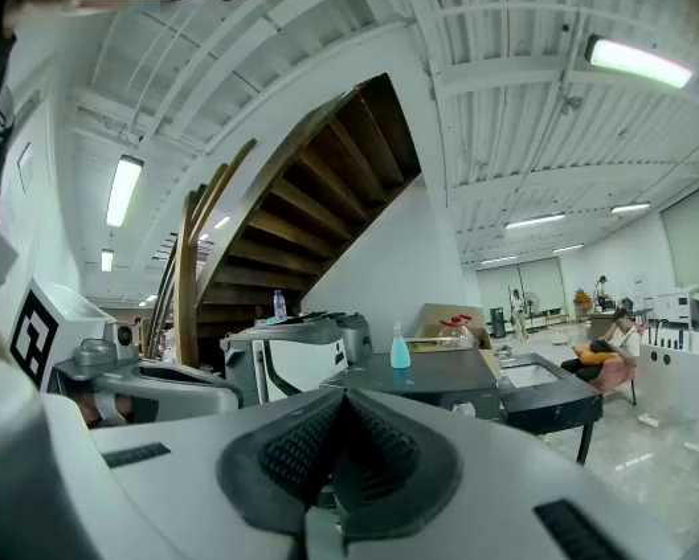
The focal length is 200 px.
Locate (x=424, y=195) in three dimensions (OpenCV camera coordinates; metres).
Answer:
(0.849, -0.974, 2.111)

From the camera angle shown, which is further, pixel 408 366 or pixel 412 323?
pixel 412 323

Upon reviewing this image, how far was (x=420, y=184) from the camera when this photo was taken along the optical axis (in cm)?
214.6

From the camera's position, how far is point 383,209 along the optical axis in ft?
7.066

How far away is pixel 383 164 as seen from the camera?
174.5 centimetres

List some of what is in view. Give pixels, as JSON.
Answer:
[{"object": "dial", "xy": [465, 409]}]

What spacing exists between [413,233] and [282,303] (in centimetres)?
156.3

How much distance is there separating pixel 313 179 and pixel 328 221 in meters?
0.493

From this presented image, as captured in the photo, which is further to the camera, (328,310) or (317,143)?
(328,310)

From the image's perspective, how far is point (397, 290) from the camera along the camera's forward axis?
2077 millimetres

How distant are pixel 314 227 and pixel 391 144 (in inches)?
42.52

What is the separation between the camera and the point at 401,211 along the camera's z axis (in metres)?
2.160

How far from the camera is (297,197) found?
1471 mm

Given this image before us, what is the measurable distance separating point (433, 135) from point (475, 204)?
2.184 meters

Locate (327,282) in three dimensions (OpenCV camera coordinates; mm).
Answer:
(-263, 31, 2381)

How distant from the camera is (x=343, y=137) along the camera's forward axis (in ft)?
4.196

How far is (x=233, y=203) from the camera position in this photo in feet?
5.776

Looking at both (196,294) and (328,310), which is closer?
(196,294)
